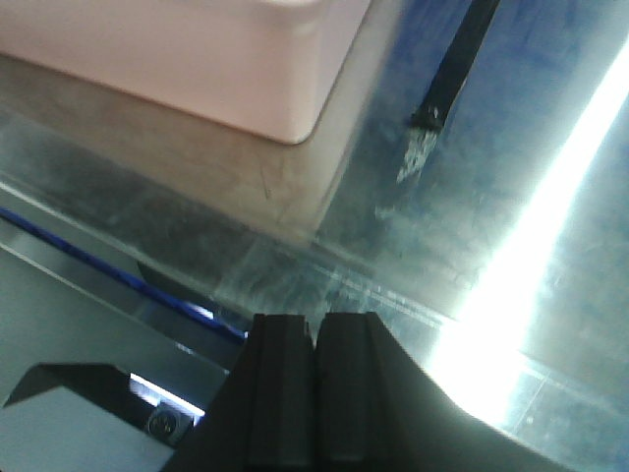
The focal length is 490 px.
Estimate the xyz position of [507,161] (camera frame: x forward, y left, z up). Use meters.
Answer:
(0.251, -0.100, 0.030)

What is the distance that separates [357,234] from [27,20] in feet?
0.65

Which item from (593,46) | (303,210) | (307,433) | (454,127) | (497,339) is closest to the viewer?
(307,433)

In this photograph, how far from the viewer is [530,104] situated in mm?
269

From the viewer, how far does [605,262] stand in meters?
0.23

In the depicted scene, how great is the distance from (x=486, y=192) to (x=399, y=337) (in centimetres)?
8.8

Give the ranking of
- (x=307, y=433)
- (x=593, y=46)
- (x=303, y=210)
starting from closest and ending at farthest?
(x=307, y=433)
(x=303, y=210)
(x=593, y=46)

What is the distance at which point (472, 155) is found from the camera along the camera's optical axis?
252 mm

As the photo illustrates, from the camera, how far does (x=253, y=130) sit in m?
0.25

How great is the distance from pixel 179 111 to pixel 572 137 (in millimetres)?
211

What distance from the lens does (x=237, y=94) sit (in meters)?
0.23

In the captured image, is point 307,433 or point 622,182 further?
point 622,182

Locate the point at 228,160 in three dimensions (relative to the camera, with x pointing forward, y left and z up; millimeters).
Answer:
(248, 43, 30)

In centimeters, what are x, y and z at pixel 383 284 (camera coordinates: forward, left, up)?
(21.9, -3.2, -2.9)

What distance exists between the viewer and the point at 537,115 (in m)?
0.27

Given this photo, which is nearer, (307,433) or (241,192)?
(307,433)

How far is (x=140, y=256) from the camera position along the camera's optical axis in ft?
0.72

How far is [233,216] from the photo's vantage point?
233mm

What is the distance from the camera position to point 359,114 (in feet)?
0.87

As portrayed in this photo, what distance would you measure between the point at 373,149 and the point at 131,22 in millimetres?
128

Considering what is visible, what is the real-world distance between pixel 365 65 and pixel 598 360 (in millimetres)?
189

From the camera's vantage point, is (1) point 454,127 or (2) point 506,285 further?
(1) point 454,127

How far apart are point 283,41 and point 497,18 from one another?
17.7cm
